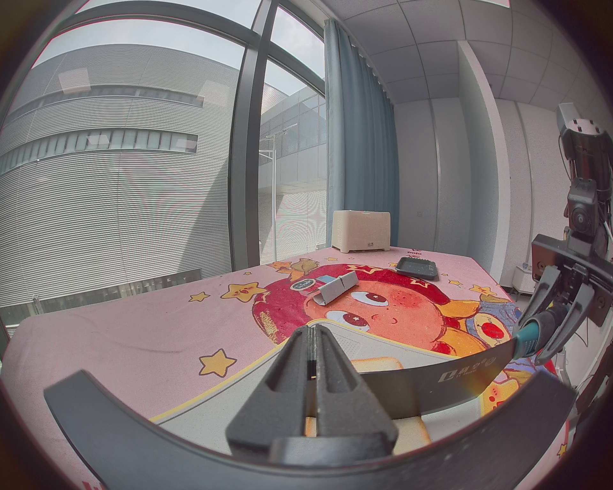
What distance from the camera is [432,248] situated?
6.979ft

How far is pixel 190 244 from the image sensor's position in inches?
25.55

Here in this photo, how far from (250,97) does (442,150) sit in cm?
266.6

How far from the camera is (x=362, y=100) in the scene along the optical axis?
3.861 feet

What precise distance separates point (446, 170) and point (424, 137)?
0.63 metres

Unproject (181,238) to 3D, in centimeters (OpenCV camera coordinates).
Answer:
(-53.8, -2.4, 61.7)

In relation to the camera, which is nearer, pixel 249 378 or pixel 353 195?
pixel 249 378

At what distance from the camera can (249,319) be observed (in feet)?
0.68

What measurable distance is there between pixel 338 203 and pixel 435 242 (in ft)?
6.71

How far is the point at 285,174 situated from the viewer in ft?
3.35

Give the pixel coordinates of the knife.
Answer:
[447,383]

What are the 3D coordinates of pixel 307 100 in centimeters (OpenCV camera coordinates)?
(0.7, -111.8, 104.8)

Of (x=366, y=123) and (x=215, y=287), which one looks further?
(x=366, y=123)

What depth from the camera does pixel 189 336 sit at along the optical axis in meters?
0.16

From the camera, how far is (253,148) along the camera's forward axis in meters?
0.64

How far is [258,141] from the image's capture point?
25.99 inches

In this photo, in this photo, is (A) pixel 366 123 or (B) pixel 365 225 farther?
(A) pixel 366 123

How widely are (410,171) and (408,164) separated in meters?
0.12
